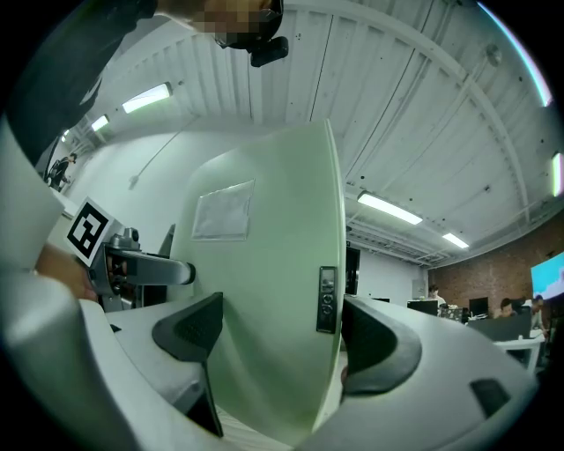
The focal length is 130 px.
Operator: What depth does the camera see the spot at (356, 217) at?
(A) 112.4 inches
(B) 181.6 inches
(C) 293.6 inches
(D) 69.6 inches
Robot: A
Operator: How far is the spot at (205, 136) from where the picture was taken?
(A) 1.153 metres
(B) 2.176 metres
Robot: A
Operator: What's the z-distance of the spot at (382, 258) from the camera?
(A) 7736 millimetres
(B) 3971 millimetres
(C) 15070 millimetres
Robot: B
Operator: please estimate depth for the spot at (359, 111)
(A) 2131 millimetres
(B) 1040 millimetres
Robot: B
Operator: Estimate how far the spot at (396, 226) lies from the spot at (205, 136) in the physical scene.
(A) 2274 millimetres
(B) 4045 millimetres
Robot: B
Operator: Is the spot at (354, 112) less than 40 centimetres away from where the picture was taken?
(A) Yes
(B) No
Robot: B
